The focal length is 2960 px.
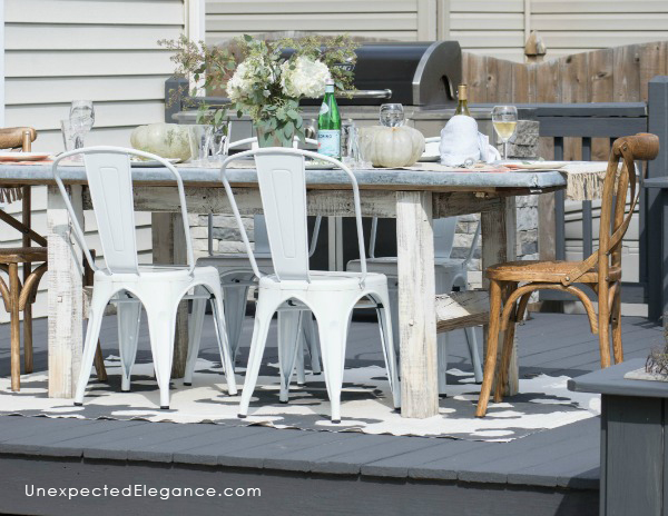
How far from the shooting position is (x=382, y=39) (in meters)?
22.7

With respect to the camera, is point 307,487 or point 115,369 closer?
point 307,487

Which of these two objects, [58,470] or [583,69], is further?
[583,69]

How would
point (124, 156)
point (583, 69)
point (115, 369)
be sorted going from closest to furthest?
point (124, 156) → point (115, 369) → point (583, 69)

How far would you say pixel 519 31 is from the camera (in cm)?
2430

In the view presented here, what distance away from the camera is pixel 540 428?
30.2 feet

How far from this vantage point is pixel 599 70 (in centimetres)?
2084

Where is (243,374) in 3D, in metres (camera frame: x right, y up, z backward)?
(-0.35, -0.45, -11.46)

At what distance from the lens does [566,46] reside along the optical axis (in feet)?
78.8

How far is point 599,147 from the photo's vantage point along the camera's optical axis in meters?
21.0

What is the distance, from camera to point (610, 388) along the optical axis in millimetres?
6940

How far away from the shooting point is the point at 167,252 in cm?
1160

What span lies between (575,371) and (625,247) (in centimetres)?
594

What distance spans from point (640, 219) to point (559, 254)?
51 cm

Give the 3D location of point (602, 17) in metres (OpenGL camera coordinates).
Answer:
(2.17, 1.95, -23.88)

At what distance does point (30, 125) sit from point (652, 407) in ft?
25.0

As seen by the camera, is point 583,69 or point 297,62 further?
point 583,69

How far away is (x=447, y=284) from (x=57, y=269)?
1.41 metres

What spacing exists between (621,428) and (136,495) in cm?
208

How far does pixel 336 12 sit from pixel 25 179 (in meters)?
13.2

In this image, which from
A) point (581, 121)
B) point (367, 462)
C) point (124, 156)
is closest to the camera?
point (367, 462)

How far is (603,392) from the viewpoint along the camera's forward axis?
694 cm

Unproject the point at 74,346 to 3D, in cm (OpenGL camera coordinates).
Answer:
(-91, -31, -1037)
